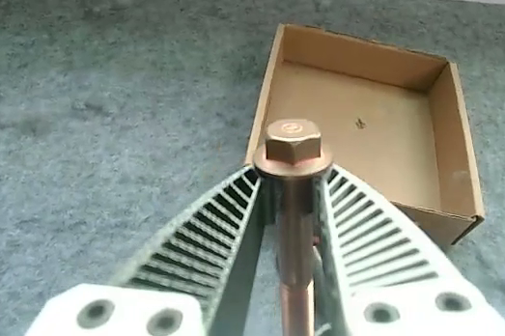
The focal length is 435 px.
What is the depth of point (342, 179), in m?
0.112
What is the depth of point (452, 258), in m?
0.291
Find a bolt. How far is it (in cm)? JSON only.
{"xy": [292, 141], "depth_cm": 11.0}
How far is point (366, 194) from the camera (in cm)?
10.5
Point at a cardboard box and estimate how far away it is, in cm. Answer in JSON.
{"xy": [369, 135], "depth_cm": 35.3}
